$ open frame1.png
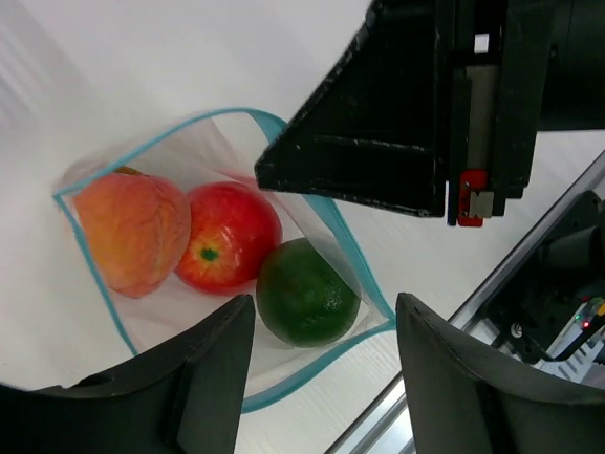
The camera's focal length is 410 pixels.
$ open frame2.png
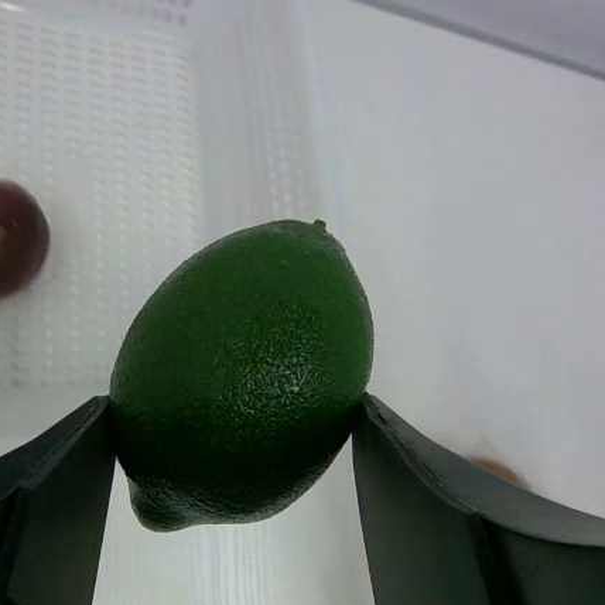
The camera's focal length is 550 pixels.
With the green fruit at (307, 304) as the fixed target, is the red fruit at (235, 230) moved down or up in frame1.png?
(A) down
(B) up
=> (A) down
